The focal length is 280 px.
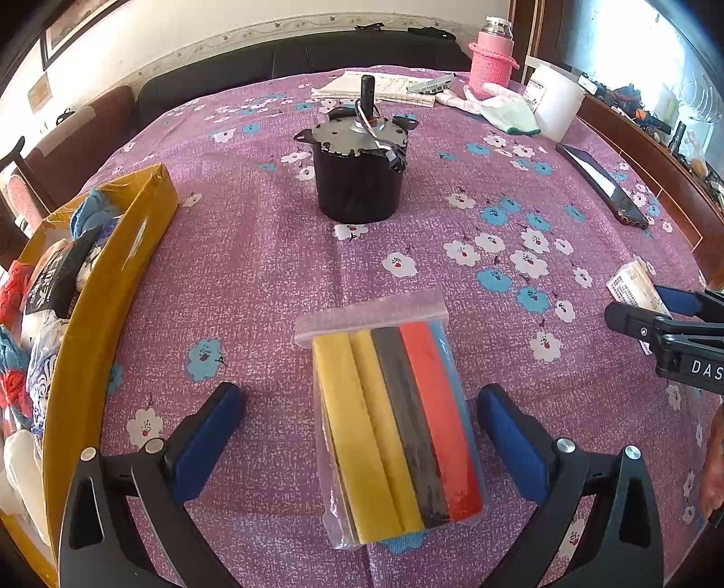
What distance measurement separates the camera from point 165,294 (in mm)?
140

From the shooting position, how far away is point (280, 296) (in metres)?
0.139

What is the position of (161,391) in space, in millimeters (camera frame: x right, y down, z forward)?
(-100, 44, 108)

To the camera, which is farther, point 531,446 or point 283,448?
point 283,448

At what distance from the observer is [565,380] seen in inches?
4.38

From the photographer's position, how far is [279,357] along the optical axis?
121 mm

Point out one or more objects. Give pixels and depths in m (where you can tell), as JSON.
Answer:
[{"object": "purple flowered tablecloth", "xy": [272, 281], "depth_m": 0.144}, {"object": "yellow box", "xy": [109, 290]}]

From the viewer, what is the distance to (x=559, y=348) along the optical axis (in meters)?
0.122

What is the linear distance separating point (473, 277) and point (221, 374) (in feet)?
0.464

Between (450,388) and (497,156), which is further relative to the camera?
(497,156)

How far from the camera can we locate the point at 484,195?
0.627 ft

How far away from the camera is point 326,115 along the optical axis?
283 millimetres

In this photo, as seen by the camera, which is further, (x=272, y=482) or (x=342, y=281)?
(x=342, y=281)

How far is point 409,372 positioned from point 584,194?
276 millimetres

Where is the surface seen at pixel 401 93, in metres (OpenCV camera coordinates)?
(0.066, -0.338, 0.349)

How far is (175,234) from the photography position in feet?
0.558

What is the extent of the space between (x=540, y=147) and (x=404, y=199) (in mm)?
228

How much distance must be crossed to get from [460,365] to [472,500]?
0.063 m
